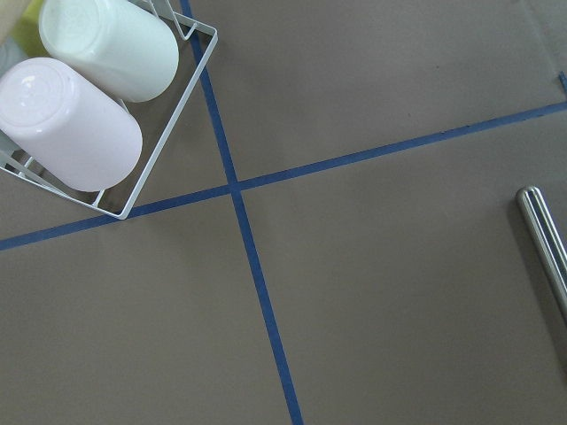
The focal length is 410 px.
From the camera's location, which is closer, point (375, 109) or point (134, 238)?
point (134, 238)

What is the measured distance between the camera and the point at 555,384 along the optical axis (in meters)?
0.395

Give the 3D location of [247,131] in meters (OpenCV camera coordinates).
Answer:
(-0.038, -0.088, 0.432)

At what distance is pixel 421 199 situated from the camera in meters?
0.429

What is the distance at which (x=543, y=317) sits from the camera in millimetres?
409

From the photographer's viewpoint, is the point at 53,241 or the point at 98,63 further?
the point at 53,241

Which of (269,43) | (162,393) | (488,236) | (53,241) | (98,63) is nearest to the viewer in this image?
(98,63)

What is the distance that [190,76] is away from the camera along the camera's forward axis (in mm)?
441

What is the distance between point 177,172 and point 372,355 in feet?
0.856

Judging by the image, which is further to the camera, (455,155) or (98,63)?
(455,155)

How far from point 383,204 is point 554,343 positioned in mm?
215

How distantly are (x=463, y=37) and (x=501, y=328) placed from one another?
329 mm

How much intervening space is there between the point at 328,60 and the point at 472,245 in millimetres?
252

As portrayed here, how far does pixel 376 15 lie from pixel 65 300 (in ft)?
1.473

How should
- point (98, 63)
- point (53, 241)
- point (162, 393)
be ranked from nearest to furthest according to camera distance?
1. point (98, 63)
2. point (162, 393)
3. point (53, 241)

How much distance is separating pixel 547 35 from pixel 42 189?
0.589m

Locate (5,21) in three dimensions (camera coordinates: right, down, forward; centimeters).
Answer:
(-16.8, -11.7, 24.7)

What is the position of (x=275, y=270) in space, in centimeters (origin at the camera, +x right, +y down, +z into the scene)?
(-0.9, 5.4, 40.1)

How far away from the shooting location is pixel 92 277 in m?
0.386

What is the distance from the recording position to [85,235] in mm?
395

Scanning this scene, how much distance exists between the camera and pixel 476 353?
0.396 meters

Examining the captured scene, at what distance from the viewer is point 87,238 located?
394 millimetres

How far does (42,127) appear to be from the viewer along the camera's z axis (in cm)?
25.3
